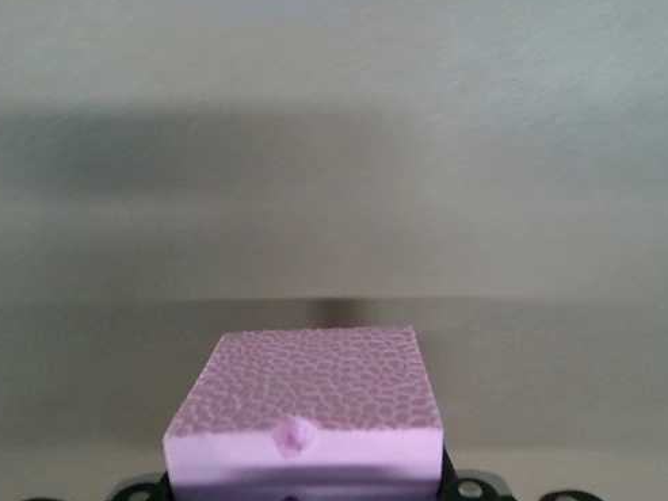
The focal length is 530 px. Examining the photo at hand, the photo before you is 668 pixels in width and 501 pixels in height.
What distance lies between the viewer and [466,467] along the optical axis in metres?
0.22

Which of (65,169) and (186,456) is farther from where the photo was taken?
(65,169)

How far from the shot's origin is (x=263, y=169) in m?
0.19

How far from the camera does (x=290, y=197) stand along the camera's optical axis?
0.644ft

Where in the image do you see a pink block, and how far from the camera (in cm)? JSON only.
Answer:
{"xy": [305, 452], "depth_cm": 11.3}

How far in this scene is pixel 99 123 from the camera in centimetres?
19.3

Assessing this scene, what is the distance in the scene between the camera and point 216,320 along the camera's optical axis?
0.21m

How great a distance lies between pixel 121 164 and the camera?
196 millimetres

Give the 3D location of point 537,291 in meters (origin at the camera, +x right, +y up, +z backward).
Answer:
(0.079, -0.016, -0.201)

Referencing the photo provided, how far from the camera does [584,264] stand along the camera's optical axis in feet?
0.65

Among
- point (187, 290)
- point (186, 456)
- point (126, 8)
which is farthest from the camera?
point (187, 290)

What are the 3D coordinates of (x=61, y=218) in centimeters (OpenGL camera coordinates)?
(-10.4, 1.2, -20.3)

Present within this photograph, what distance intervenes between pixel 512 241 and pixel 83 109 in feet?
0.54

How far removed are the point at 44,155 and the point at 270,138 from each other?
0.278 ft

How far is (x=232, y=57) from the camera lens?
184 mm

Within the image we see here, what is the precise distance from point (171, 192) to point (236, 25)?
0.213ft

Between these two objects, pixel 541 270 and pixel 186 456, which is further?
pixel 541 270

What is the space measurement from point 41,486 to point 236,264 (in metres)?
0.14
